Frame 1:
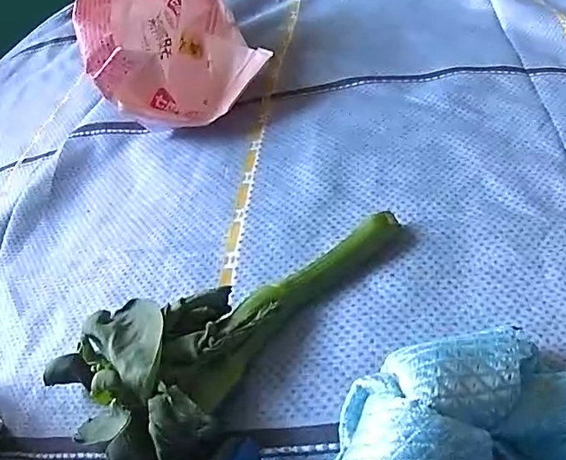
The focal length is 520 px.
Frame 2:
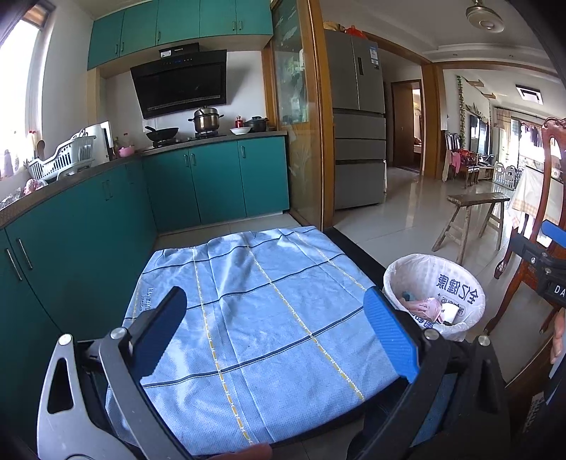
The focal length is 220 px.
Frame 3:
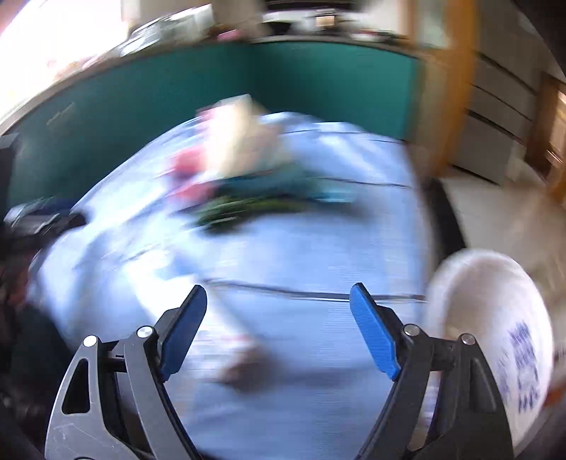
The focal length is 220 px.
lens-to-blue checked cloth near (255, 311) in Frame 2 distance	15.1 inches
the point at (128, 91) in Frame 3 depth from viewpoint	22.1 inches
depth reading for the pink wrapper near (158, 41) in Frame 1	8.8 inches
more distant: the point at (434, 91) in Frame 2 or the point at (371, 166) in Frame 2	the point at (434, 91) in Frame 2
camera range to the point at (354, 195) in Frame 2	81.1 inches
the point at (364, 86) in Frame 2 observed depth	63.9 inches
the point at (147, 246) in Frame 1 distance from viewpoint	7.5 inches
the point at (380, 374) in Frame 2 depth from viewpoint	9.2 inches
